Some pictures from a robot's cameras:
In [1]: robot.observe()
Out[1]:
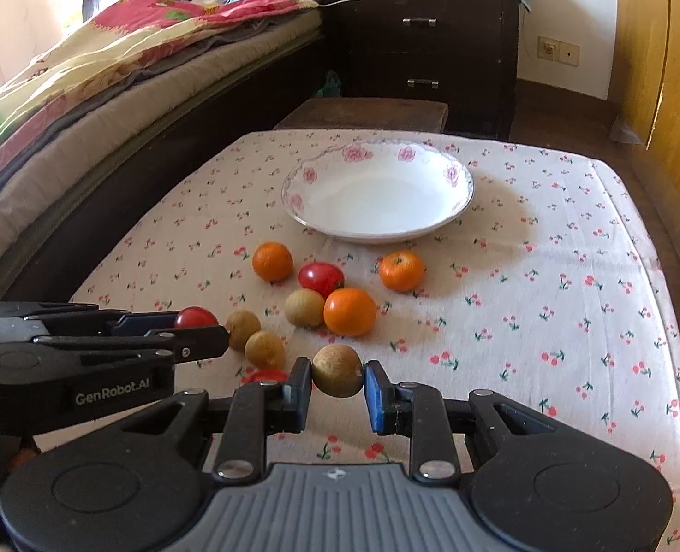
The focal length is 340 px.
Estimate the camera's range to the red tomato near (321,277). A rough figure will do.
26 cm
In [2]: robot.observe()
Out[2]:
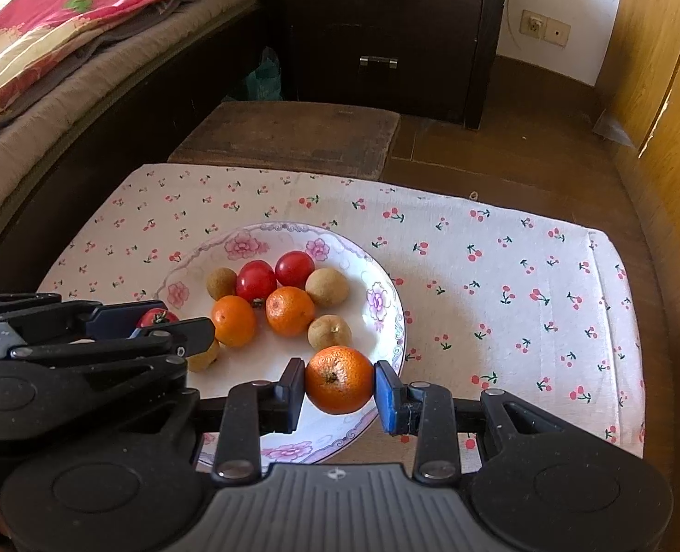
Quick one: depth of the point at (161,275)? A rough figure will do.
29 cm
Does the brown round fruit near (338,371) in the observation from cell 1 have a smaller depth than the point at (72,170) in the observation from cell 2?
yes
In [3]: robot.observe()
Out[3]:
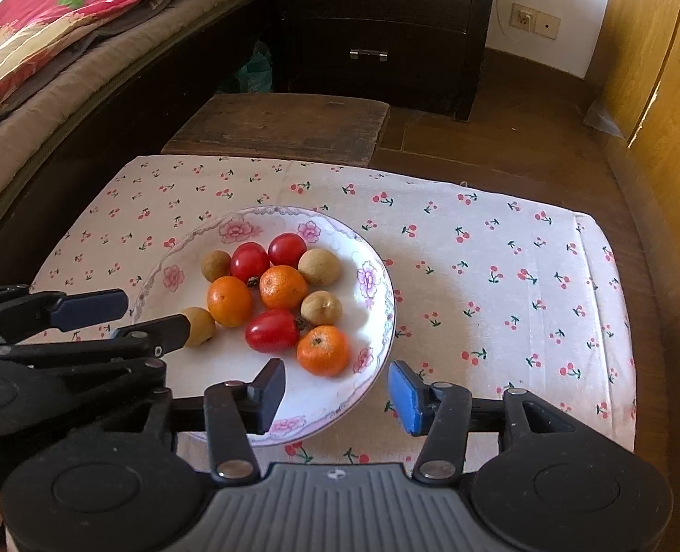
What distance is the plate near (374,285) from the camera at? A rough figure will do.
24 cm
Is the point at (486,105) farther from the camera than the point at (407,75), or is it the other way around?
the point at (486,105)
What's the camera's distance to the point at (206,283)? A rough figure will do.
26 cm
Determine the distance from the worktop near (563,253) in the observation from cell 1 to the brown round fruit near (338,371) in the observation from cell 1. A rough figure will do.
25 cm
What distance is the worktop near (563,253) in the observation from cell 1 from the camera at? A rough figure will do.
26 cm
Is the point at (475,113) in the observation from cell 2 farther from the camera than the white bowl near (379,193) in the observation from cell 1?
yes
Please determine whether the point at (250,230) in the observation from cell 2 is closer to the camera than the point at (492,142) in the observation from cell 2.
yes
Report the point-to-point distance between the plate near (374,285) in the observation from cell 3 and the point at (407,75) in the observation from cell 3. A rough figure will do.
75 cm
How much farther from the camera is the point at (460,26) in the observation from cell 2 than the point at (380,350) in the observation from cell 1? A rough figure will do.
36 cm
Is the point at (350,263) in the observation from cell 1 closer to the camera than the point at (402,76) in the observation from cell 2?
yes
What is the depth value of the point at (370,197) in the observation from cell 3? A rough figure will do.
32 cm
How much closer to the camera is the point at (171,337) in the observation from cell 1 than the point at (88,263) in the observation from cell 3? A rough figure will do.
13 cm
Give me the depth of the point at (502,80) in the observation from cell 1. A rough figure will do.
80 cm
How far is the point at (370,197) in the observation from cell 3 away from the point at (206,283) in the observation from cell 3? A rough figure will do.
17 cm
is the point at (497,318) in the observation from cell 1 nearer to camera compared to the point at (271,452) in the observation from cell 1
no
